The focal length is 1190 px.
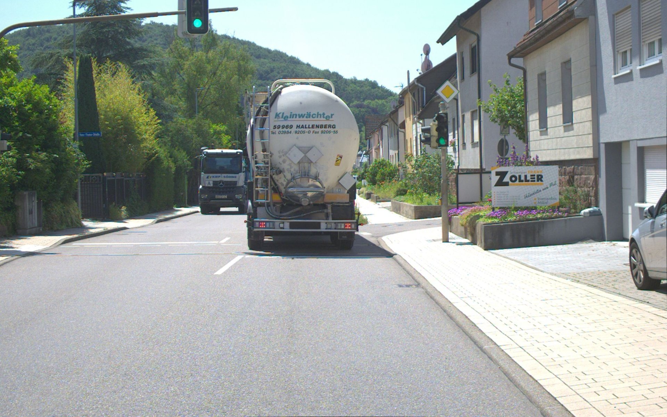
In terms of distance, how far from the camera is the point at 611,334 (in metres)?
10.9

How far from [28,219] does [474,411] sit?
28.3 m

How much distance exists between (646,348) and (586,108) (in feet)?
61.2

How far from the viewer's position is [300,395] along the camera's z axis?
8.74m

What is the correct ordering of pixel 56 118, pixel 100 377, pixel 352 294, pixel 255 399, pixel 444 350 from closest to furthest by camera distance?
pixel 255 399, pixel 100 377, pixel 444 350, pixel 352 294, pixel 56 118

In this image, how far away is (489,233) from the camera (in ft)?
88.0

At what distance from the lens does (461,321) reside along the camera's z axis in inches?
523

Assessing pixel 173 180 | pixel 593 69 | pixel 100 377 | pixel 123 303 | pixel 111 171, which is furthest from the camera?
pixel 173 180

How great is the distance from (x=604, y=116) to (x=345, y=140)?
5726 mm

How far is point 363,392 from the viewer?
886 centimetres

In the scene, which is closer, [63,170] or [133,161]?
[63,170]

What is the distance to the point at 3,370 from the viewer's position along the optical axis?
32.2ft

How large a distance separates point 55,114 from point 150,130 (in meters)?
19.4

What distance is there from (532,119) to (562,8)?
693cm

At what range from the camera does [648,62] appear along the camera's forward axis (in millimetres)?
22627

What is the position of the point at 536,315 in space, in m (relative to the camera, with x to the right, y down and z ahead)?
(2.25, 1.21, 13.08)

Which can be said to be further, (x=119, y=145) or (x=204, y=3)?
(x=119, y=145)

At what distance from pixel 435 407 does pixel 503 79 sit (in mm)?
37417

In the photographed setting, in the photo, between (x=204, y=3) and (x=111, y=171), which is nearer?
(x=204, y=3)

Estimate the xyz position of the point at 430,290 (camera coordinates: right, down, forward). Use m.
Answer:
(1.43, 1.23, 17.16)

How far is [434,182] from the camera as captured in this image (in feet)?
158

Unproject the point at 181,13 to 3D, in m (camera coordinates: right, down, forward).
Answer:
(-3.61, -4.57, 28.62)

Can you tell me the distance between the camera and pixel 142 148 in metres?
52.8
